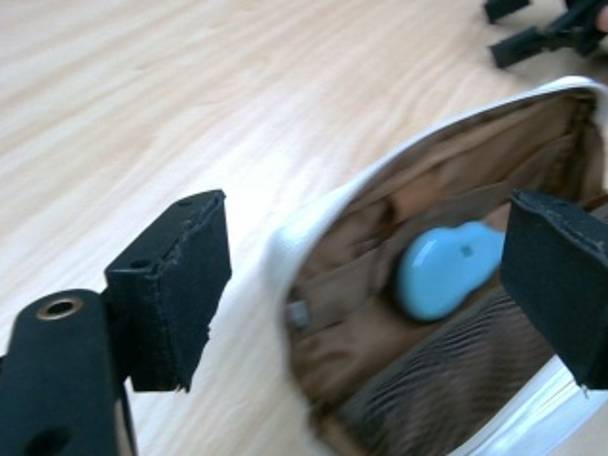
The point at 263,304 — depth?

234 millimetres

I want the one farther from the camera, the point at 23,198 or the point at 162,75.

The point at 162,75

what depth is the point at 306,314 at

180 millimetres

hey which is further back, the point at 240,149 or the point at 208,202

The point at 240,149

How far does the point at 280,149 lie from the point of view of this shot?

294 millimetres

